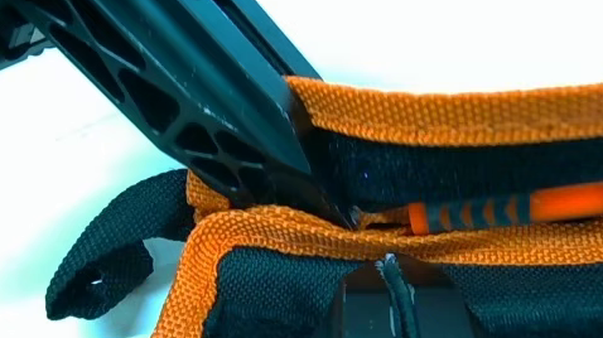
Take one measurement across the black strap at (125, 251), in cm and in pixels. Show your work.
True span ≈ 1.7 cm
Opposite edges: (93, 220), (148, 274)
Apparent span = √((148 − 93)² + (274 − 220)²) = 77 px
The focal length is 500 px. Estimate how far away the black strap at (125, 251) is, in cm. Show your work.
Depth = focal length × true span ÷ apparent span = 500 × 1.7 ÷ 77 = 11.0 cm
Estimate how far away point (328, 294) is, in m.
0.101
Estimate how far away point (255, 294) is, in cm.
10.2
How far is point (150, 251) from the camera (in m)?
0.128
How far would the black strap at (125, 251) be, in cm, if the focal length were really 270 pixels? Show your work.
Depth = focal length × true span ÷ apparent span = 270 × 1.7 ÷ 77 = 6.0 cm
